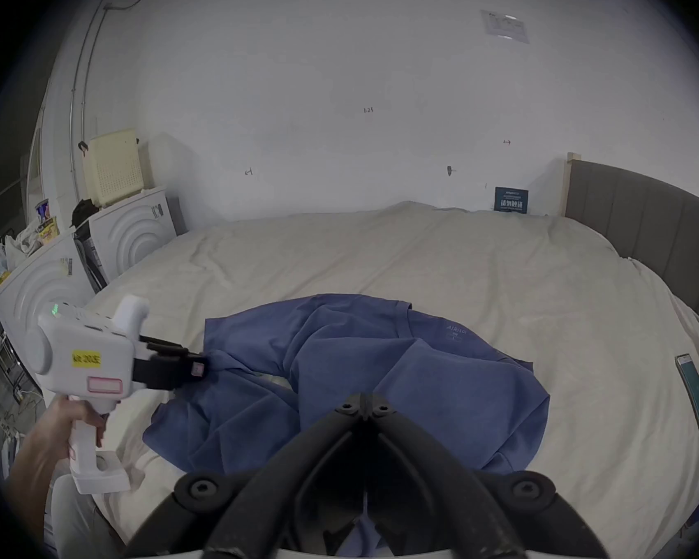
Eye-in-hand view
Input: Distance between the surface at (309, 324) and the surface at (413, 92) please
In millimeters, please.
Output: 1016
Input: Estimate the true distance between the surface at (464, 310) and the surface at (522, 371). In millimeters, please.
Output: 166
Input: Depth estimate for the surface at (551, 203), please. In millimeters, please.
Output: 813
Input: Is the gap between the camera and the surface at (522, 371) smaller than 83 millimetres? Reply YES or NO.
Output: NO
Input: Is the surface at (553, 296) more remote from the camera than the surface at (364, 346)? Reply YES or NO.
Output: YES
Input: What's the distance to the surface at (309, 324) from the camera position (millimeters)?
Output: 334
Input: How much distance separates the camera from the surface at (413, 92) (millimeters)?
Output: 765
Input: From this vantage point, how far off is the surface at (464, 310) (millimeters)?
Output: 331
